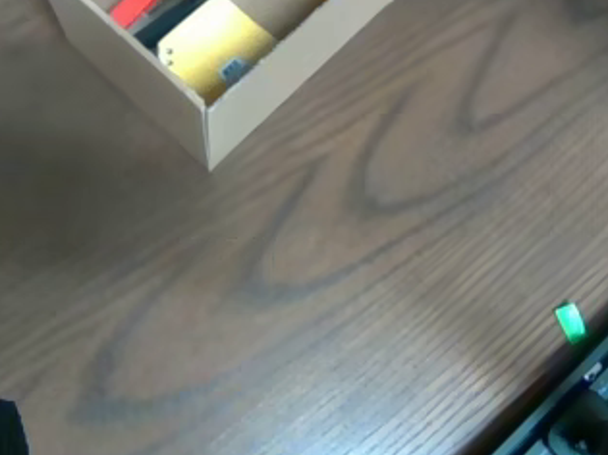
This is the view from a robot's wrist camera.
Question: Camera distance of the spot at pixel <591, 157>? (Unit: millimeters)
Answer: The range from the camera to the spot at pixel <591, 157> is 448 mm.

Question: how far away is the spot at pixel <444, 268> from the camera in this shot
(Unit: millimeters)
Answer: The camera sees the spot at pixel <444, 268> at a depth of 415 mm.

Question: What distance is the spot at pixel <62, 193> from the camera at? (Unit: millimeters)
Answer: The distance from the camera to the spot at pixel <62, 193> is 399 mm.

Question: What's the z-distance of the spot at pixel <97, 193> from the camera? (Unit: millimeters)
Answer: The estimated depth of the spot at pixel <97, 193> from the camera is 401 mm.

